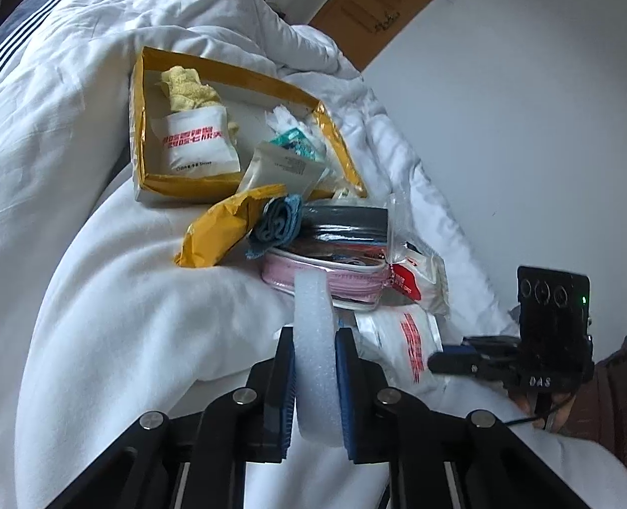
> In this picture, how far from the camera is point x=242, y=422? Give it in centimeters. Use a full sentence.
The distance from the camera to point x=242, y=422 is 7 centimetres.
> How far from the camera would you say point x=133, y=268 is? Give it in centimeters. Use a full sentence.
Seen from the camera, point x=133, y=268 lies at a depth of 18 centimetres.
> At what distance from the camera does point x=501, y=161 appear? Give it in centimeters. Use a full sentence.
From the lens, point x=501, y=161 is about 140 centimetres away.
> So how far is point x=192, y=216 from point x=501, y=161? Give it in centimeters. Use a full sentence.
The distance from point x=192, y=216 to point x=501, y=161 is 169 centimetres.
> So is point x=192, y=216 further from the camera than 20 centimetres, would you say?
Yep
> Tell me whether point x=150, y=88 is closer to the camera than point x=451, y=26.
Yep
